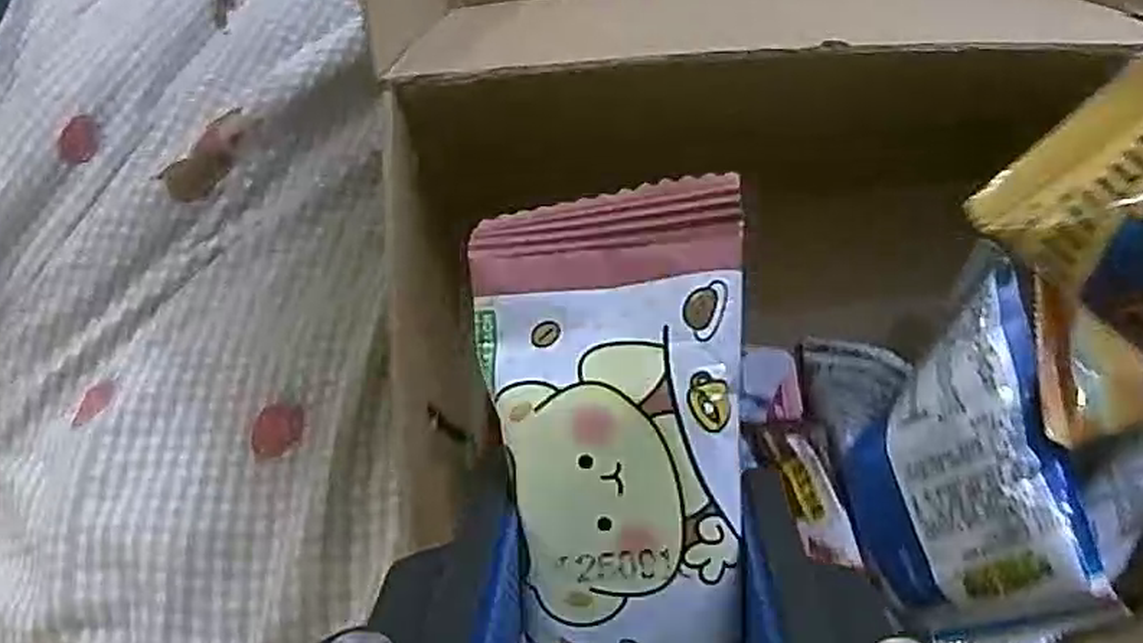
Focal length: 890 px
How wide must the gripper open to fit around the cartoon bear @ (617, 513)? -> 2.2 cm
What's the length of the vector from the cardboard box @ (856, 52) to the small cartoon packet @ (608, 306)? -> 15.9 cm
